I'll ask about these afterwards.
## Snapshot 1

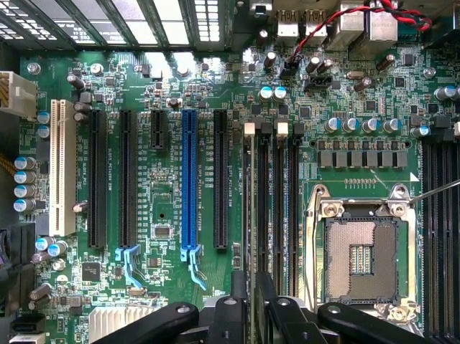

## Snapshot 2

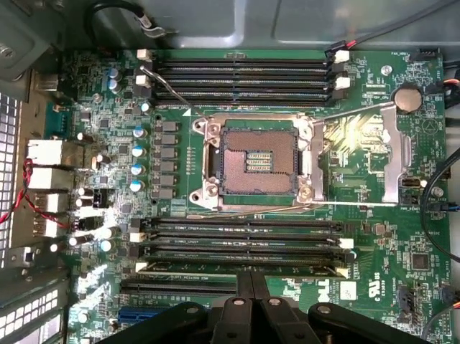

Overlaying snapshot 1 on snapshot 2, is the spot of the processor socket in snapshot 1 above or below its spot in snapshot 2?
below
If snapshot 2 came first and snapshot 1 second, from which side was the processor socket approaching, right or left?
left
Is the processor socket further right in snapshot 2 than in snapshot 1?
no
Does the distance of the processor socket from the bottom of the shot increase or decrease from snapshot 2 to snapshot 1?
decrease
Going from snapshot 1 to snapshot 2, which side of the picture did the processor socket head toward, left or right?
left
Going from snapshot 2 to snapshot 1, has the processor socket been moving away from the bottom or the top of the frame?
the top
